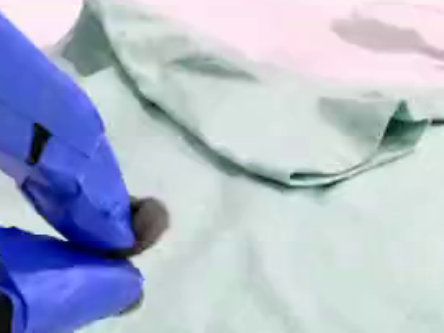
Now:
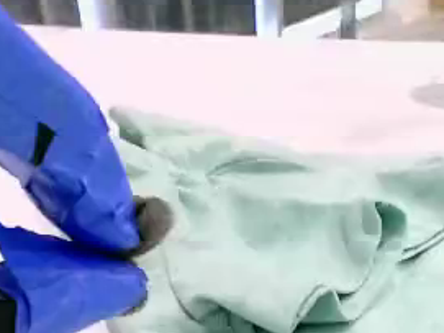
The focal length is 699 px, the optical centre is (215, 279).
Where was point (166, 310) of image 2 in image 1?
hidden
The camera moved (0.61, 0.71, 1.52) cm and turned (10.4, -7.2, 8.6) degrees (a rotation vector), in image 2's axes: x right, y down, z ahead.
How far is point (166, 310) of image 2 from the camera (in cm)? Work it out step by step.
Match in image 1: hidden, so can't triangulate
Depth ~ 16.8 cm
